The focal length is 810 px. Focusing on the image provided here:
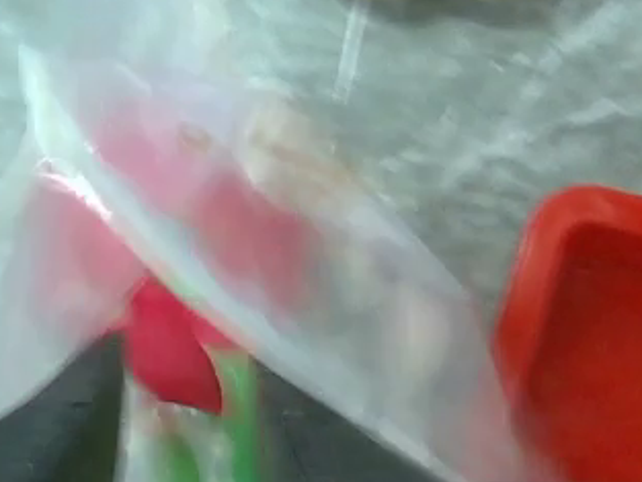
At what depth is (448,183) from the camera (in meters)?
0.382

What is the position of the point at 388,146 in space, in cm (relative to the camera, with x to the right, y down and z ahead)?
(3.1, -4.4, 38.9)

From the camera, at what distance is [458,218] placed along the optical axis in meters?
0.380

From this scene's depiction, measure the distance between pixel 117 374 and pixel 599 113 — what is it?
303mm

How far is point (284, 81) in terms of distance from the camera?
40.0cm

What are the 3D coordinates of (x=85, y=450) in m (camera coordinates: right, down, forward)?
(-0.029, 0.026, 0.096)

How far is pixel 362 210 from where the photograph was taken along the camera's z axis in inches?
15.15

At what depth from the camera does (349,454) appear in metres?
0.090

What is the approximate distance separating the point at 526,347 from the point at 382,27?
0.177 m

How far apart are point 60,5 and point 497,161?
9.62 inches

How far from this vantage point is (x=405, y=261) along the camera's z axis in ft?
1.228

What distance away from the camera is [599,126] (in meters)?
0.373

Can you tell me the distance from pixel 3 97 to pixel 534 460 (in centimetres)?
32.6

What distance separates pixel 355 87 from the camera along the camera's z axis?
0.394m

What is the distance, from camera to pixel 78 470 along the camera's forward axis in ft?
0.300

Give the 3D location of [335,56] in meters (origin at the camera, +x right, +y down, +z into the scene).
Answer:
(0.006, -0.089, 0.397)
